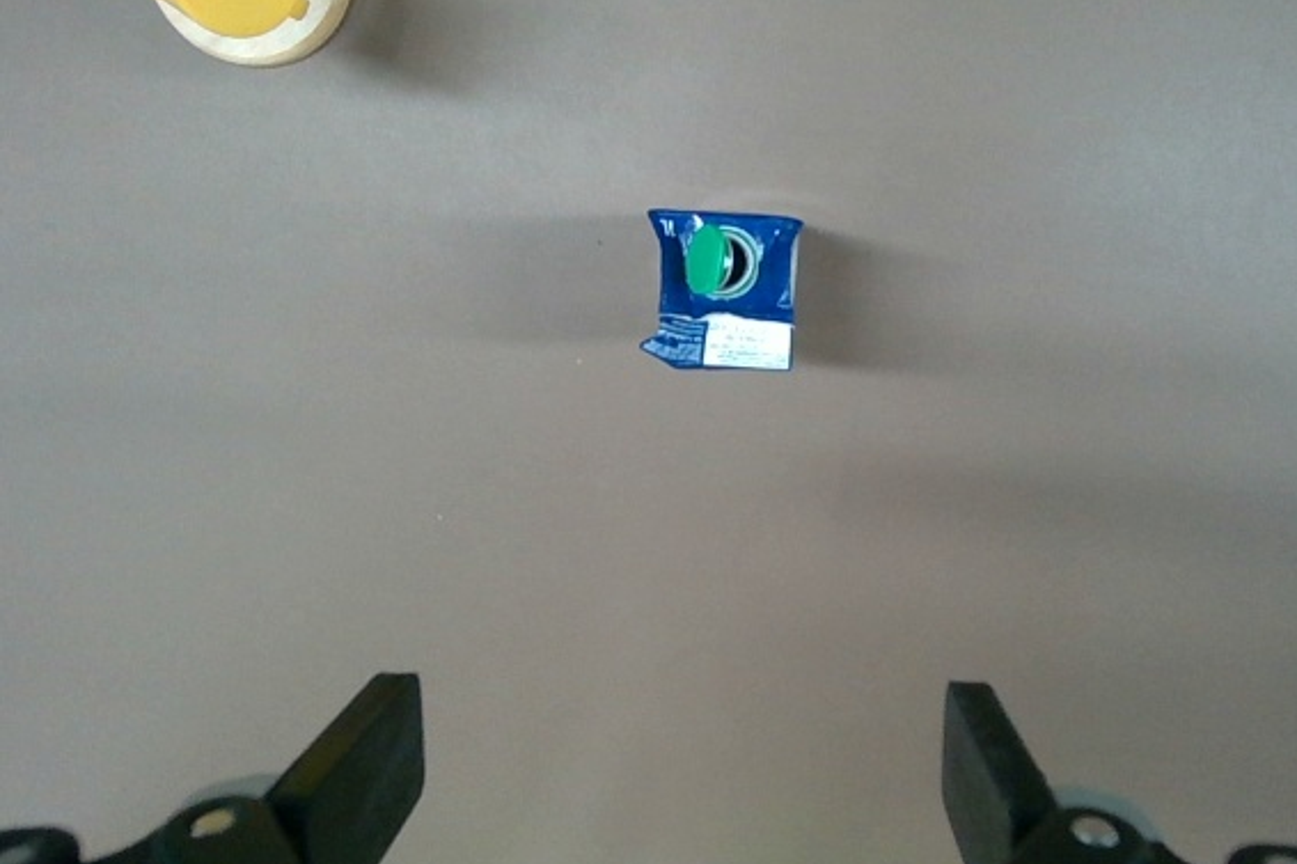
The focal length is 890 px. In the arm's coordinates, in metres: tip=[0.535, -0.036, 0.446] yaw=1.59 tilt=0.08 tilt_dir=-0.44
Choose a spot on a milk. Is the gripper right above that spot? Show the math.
Milk: pixel (725, 292)
Spot straight below the gripper: (747, 383)
Error right in the image ≈ -0.004 m
Error up in the image ≈ 0.070 m
Image right, in the arm's axes = (cos(yaw), sin(yaw)) = (cos(1.59), sin(1.59)) = (-0.019, 1.000)
Image up, in the arm's axes = (-sin(yaw), cos(yaw)) = (-1.000, -0.019)
Move = error right × image right + error up × image up = -0.004 × (-0.019, 1.000) + 0.070 × (-1.000, -0.019) = (-0.070, -0.005) m
New position = tip + move = (0.535, -0.036) + (-0.070, -0.005) = (0.465, -0.041) m
Distance to move = √((-0.070)² + (-0.005)²) = 0.070 m
Lined up (within 0.02 m)? 0.070 ≥ 0.02, so no
